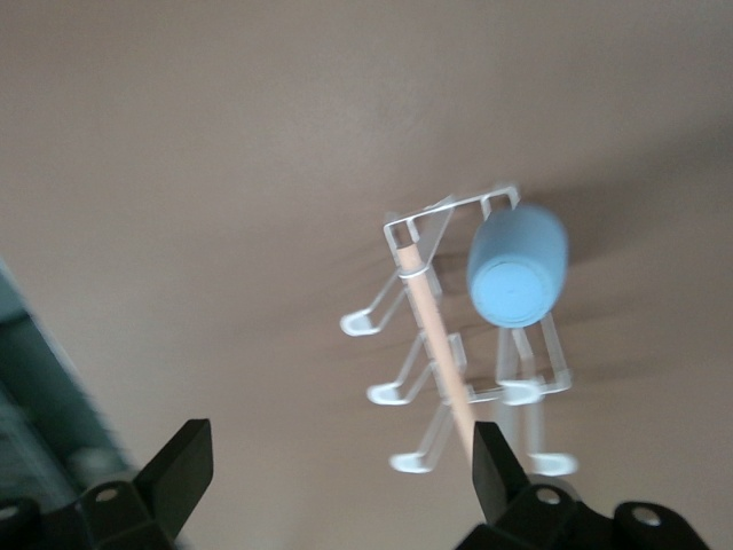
The vector from the cup at (519,265) to the rack at (438,338) has a length of 3 in.
